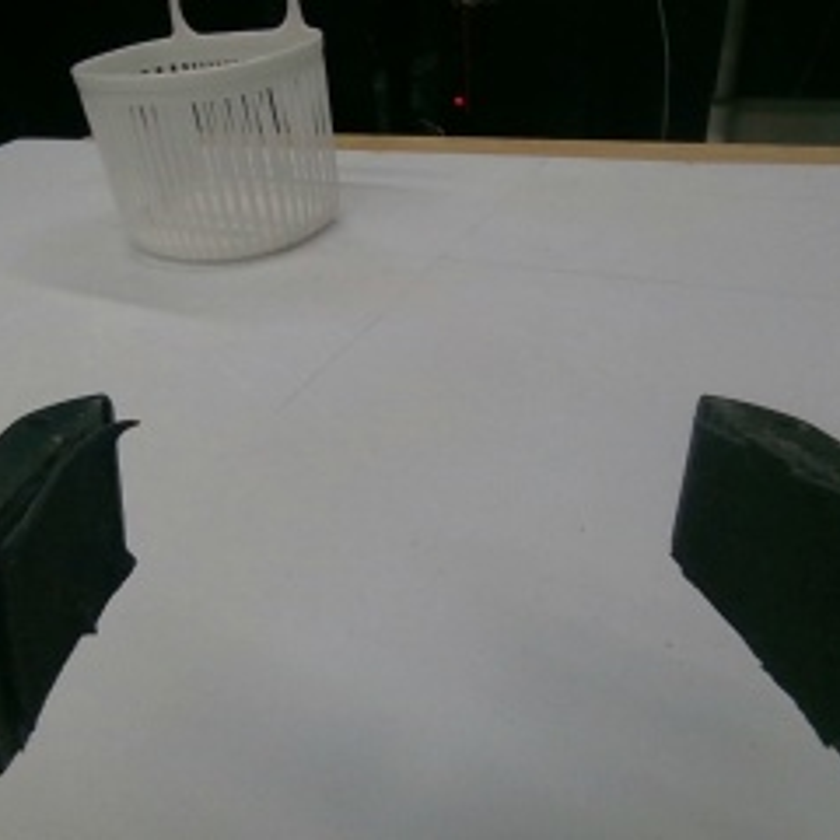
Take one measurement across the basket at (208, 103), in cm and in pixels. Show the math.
Real size ≈ 11.9 cm
Edge pixels: (94, 143), (327, 114)
Size in the image = √((327 − 94)² + (143 − 114)²) = 235 px
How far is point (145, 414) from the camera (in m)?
0.28
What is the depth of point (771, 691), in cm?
15.9
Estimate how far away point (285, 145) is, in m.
0.36
